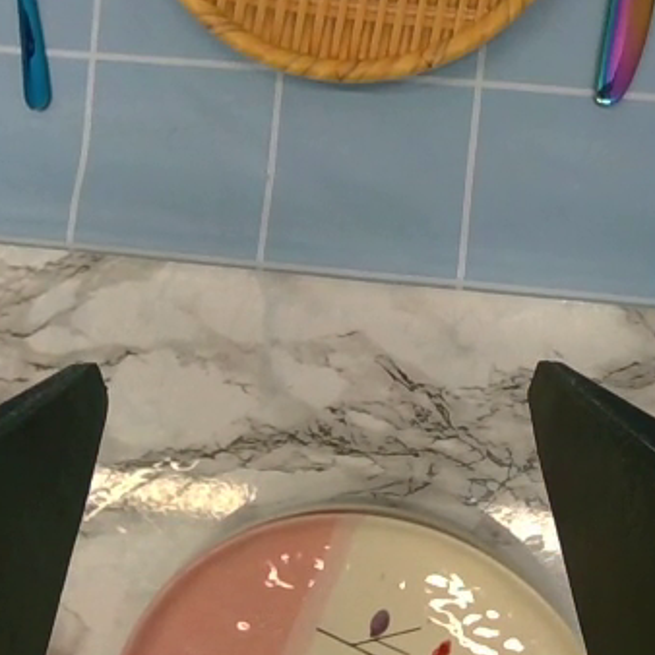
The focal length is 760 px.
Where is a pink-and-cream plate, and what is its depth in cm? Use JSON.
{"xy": [336, 624], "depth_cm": 30.9}
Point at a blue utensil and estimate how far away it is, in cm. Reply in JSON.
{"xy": [35, 72], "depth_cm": 32.6}
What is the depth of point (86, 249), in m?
0.325
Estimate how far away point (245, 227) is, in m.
0.319
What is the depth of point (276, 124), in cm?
31.8
